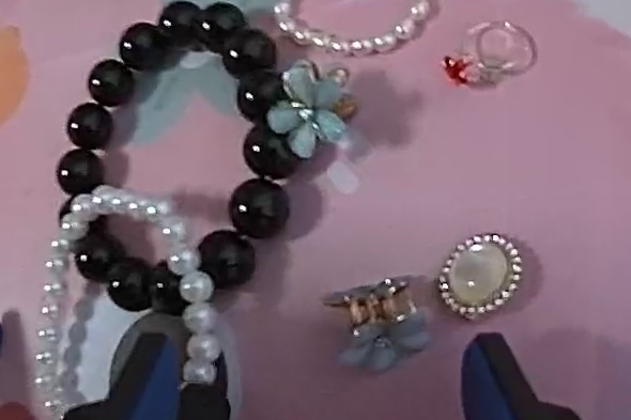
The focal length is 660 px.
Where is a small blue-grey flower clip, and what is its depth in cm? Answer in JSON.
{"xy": [319, 104], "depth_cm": 15.4}
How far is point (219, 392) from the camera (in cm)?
15.3
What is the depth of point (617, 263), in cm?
12.8
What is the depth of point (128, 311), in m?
0.179
